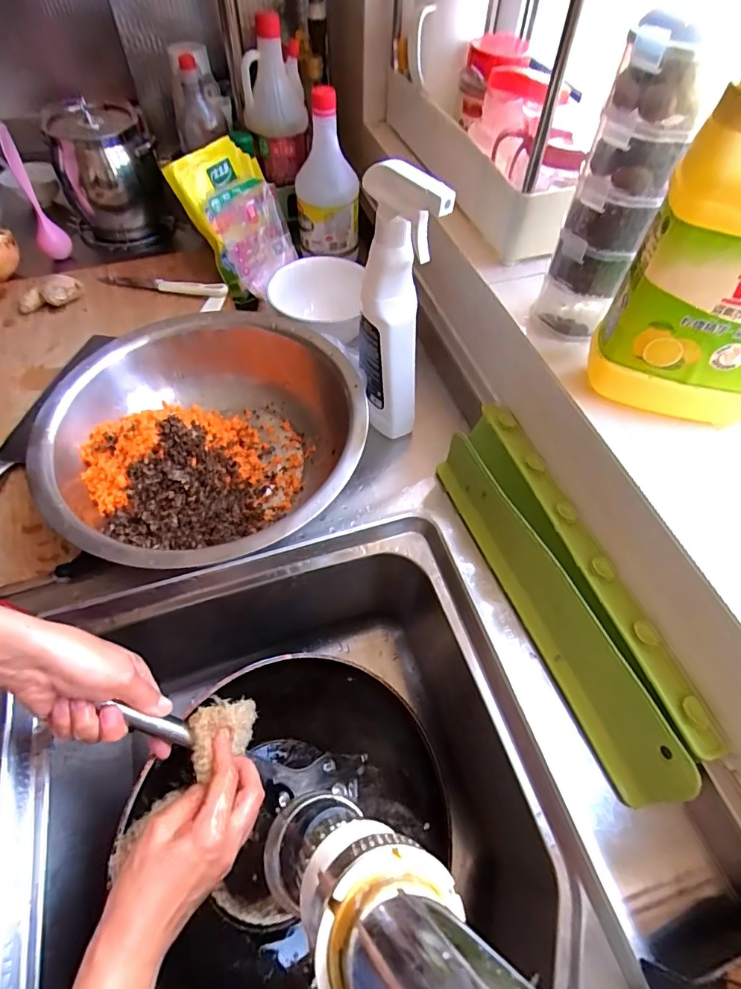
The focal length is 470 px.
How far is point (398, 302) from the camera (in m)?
0.44
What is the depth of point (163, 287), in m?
0.66
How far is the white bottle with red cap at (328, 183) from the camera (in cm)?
65.7
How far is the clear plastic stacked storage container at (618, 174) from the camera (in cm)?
38.9
